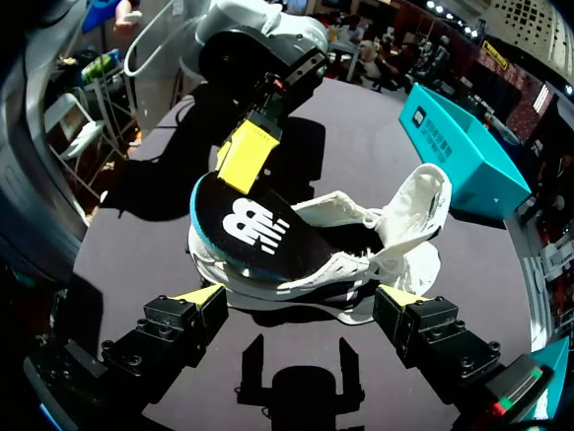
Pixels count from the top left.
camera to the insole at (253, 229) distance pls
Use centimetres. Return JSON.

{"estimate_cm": 11.6}

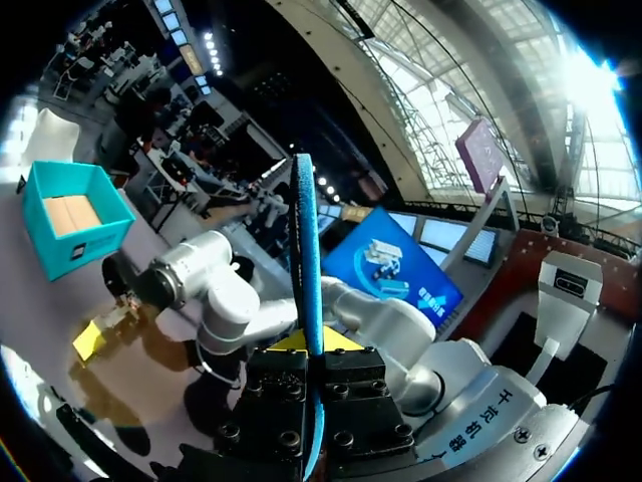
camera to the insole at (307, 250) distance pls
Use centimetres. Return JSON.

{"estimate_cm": 8.5}

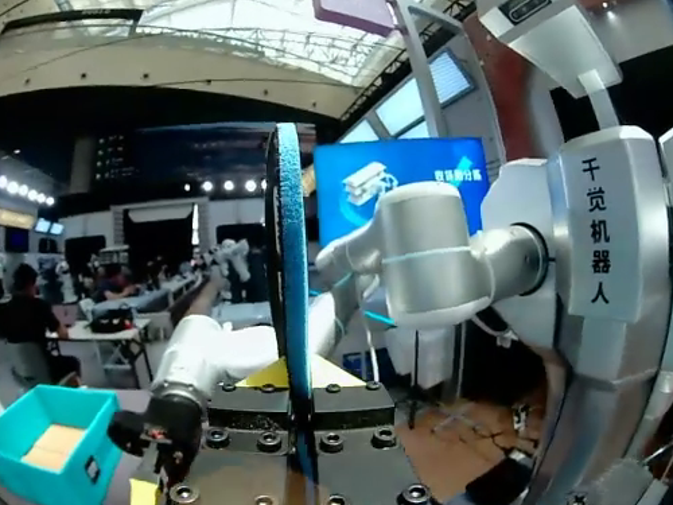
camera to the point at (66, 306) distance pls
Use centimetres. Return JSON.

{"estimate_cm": 154.7}

